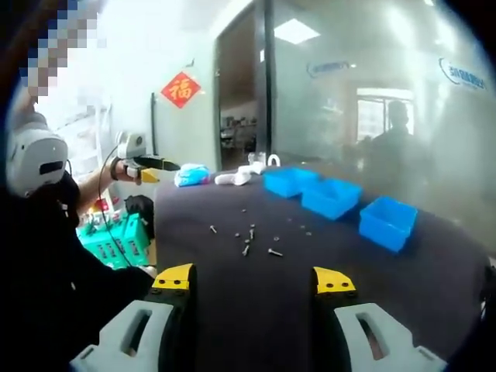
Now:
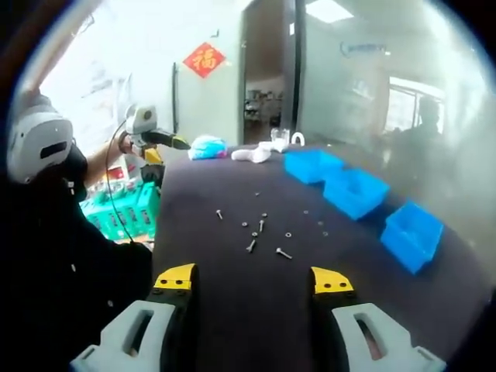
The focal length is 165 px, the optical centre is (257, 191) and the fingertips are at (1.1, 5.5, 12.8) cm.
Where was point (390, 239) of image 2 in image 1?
[367, 228]
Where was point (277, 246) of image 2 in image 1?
[268, 247]
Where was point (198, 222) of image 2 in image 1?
[194, 237]
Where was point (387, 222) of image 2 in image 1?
[361, 214]
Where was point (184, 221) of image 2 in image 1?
[180, 237]
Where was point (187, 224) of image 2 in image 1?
[184, 239]
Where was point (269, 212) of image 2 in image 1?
[256, 223]
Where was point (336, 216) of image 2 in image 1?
[317, 219]
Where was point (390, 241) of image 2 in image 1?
[368, 229]
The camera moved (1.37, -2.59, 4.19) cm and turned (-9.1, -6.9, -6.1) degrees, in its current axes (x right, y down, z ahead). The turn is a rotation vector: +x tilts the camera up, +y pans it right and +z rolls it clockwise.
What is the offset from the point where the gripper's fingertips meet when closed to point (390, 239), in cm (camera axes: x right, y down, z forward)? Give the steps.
In image 1: (367, 228)
Lens distortion: too large to triangulate
Estimated depth: about 21.3 cm
Right of the camera: about 23.9 cm
Down from the camera: about 8.6 cm
From the fingertips = (right, down, depth) - fingertips = (23.9, 8.6, 21.3) - (1.1, 5.5, 12.8) = (22.8, 3.1, 8.5) cm
If I closed now, would that point be between the fingertips? no
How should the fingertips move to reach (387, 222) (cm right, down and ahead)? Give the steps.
In image 1: (361, 214)
Lens distortion: noticeable, but triangulation still works here
Without the rotation = (361, 214) rotated by (9.1, 6.9, 6.1) degrees = (387, 201)
Parallax in y = 201 - 222 = -21 px
Pixels from centre = 201 - 191 = 10 px
Depth = (focal length * move down - pixels from centre * move ahead) / parallax = (165 * (-2.59) - 10 * 4.19) / (-21) = (-427.35 - 41.9) / (-21) = -469.25 / (-21) = 22.3 cm
Right of the camera: about 23.2 cm
Down from the camera: about 5.5 cm
From the fingertips = (right, down, depth) - fingertips = (23.2, 5.5, 22.3) - (1.1, 5.5, 12.8) = (22.1, 0.0, 9.5) cm
If I closed now, would that point be between the fingertips? no
